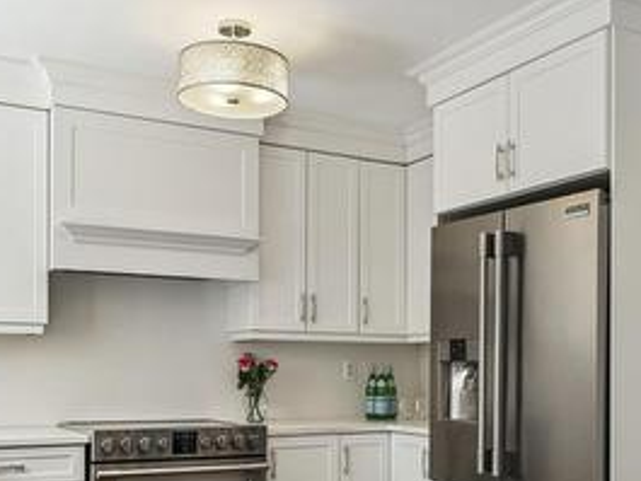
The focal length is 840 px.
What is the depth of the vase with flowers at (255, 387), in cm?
412.9
